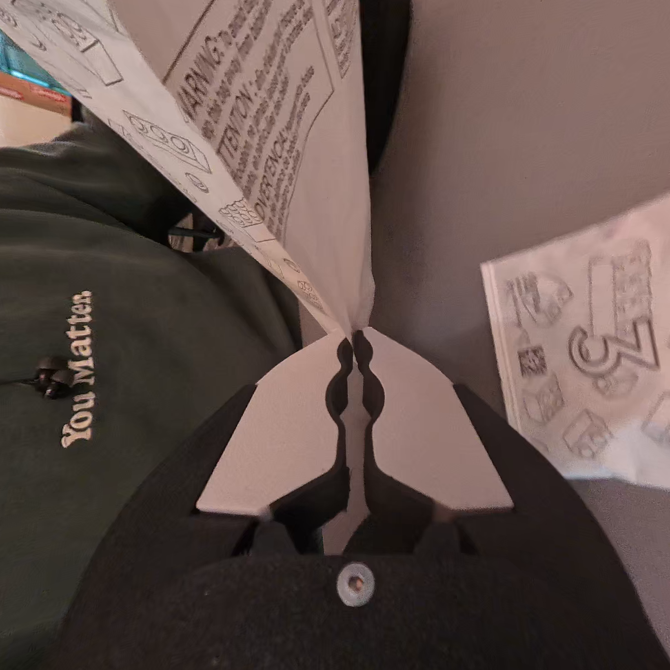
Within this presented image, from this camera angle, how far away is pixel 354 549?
0.192m

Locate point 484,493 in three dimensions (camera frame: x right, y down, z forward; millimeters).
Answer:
(31, 32, 63)

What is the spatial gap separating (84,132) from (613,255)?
463mm

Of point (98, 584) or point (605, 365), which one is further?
point (605, 365)

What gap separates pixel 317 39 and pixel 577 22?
4.48 inches

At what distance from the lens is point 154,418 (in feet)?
0.792

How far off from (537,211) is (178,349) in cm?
25.6

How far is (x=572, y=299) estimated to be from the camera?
0.118m

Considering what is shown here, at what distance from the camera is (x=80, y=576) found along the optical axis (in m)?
0.204

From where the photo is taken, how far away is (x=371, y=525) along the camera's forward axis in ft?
0.604

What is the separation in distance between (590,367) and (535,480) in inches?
2.78

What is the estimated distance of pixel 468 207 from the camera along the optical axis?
0.526 feet

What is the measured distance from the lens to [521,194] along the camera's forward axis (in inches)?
5.45

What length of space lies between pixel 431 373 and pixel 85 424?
0.243 metres

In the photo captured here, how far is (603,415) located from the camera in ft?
0.345

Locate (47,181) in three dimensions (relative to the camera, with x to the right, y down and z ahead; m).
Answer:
(-0.265, -0.140, 0.335)

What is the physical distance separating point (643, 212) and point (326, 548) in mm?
276

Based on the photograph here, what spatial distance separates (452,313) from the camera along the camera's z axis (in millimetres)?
164

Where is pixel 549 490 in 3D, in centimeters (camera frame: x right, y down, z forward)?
(4.4, 3.2, 6.2)

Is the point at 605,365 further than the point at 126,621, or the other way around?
the point at 605,365
